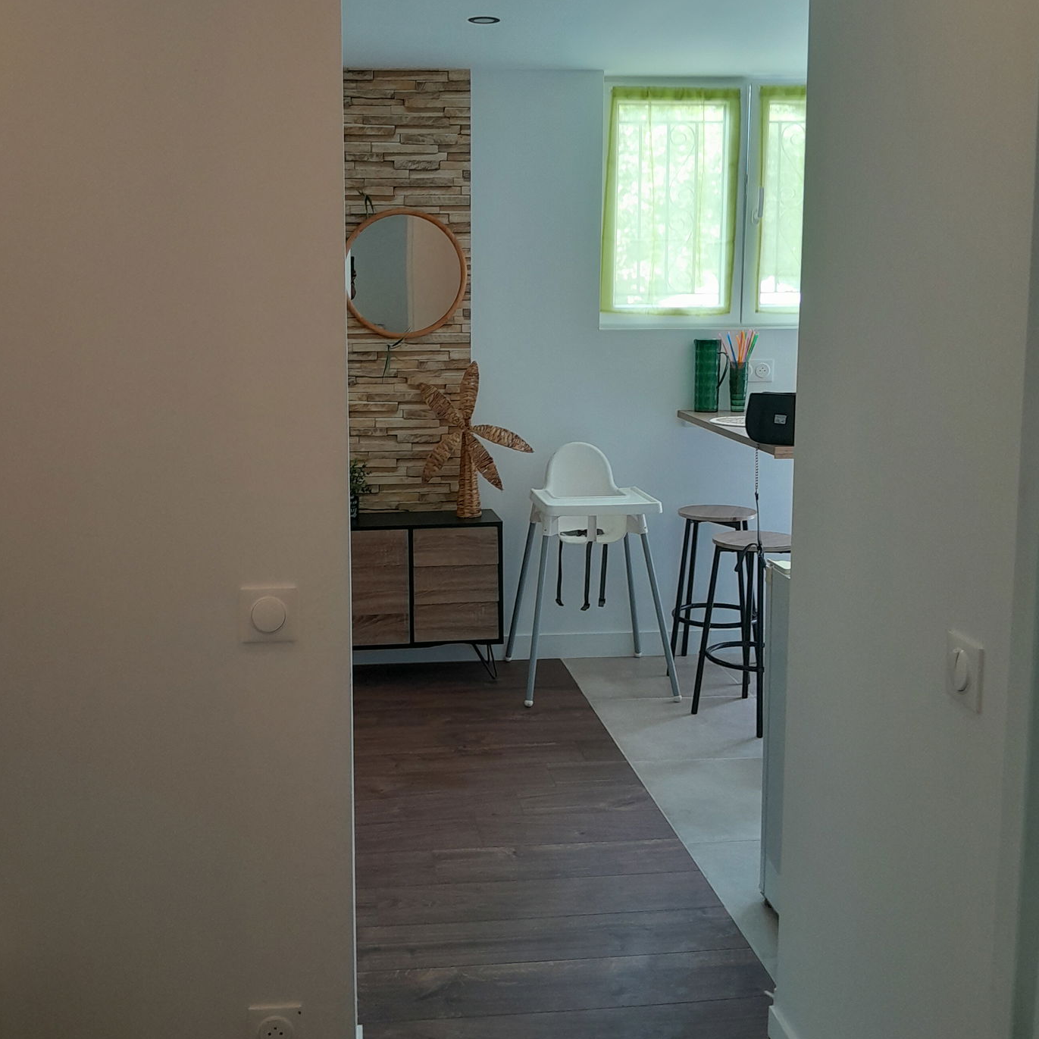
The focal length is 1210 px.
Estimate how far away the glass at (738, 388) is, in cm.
480.8
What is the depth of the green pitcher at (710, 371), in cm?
479.3
